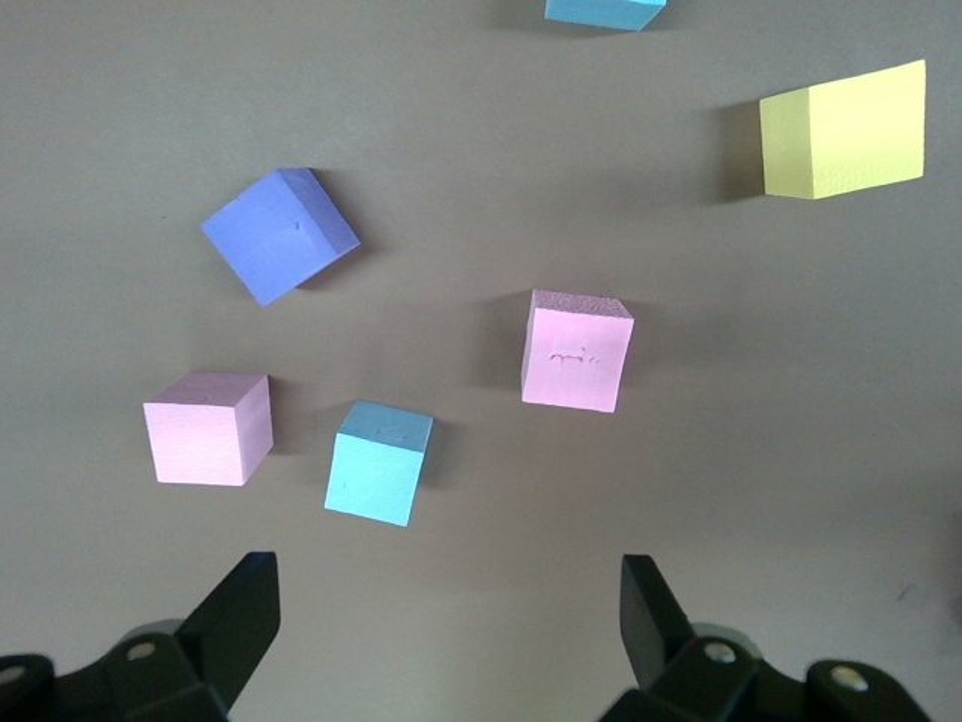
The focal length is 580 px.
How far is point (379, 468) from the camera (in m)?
0.39
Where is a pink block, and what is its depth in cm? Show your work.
Pixel: (579, 334)
Edge pixels: (570, 406), (584, 297)
Span in the image = √((584 − 570)² + (406 − 297)²) = 110 px
True span ≈ 7.3 cm
Depth = focal length × true span / span in the image = 580 × 7.3 / 110 = 38.5 cm
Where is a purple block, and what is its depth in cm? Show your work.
Pixel: (281, 232)
Edge pixels: (231, 265), (329, 198)
Span in the image = √((329 − 231)² + (265 − 198)²) = 119 px
True span ≈ 7.6 cm
Depth = focal length × true span / span in the image = 580 × 7.6 / 119 = 37.0 cm
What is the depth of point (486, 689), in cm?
53.5
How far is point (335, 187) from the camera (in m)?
0.39
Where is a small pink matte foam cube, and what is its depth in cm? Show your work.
Pixel: (208, 421)
Edge pixels: (148, 429), (271, 429)
Span in the image = 271 − 148 = 123 px
True span ≈ 8.2 cm
Depth = focal length × true span / span in the image = 580 × 8.2 / 123 = 38.7 cm
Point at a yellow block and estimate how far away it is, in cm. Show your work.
Pixel: (844, 136)
Edge pixels: (835, 81), (858, 189)
Span in the image = √((858 − 835)² + (189 − 81)²) = 110 px
True span ≈ 5.9 cm
Depth = focal length × true span / span in the image = 580 × 5.9 / 110 = 31.1 cm
